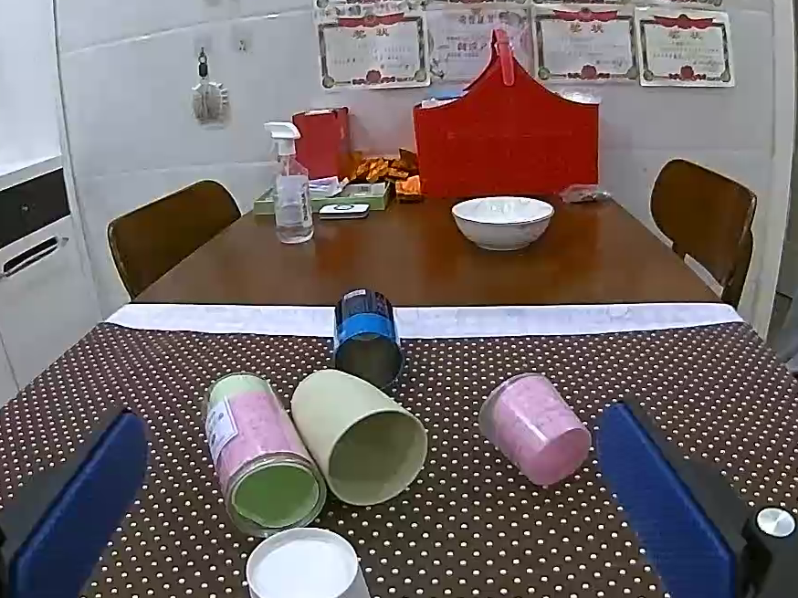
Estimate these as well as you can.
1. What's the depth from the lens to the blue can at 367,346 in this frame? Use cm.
51.3 cm.
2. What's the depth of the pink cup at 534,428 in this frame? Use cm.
37.7 cm.
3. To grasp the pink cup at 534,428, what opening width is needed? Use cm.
5.8 cm.
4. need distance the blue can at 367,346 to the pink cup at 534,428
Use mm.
186 mm.
